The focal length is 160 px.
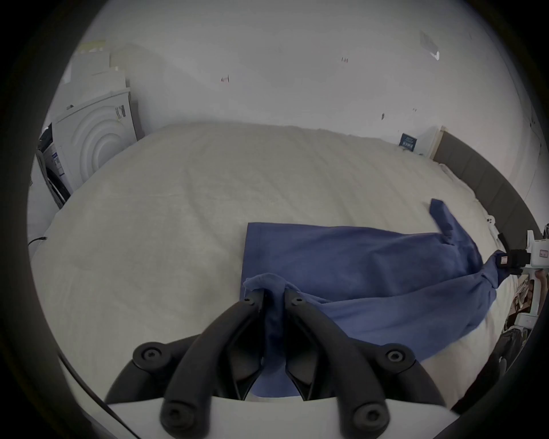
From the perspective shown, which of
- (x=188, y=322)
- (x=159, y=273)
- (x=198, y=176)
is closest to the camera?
(x=188, y=322)

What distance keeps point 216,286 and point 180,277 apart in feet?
0.16

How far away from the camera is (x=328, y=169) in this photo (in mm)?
392

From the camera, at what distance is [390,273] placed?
18.0 cm

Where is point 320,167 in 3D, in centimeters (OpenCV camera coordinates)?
(11.8, -13.5, 39.4)

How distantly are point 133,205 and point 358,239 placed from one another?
41.4 centimetres

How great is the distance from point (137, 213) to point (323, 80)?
1018 mm

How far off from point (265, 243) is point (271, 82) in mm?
902

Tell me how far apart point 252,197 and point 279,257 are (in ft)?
0.42

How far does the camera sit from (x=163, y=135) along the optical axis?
586 millimetres

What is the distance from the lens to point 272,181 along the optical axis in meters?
0.33

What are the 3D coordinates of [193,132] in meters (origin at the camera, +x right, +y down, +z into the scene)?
(-0.356, -0.381, 0.585)

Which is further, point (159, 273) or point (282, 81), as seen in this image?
point (282, 81)

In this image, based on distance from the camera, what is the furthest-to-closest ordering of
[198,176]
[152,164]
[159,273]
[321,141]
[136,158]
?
[321,141] → [136,158] → [152,164] → [198,176] → [159,273]

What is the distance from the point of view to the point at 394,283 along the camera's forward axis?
171mm

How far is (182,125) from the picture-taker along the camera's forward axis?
71.5 centimetres

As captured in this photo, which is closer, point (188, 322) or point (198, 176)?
point (188, 322)

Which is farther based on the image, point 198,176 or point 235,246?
point 198,176

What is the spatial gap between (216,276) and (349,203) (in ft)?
0.88

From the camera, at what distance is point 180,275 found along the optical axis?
0.563 ft

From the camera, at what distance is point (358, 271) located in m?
0.19

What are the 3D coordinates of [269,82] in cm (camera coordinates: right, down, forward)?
(-2.9, -74.7, 67.1)

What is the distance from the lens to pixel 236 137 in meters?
0.54
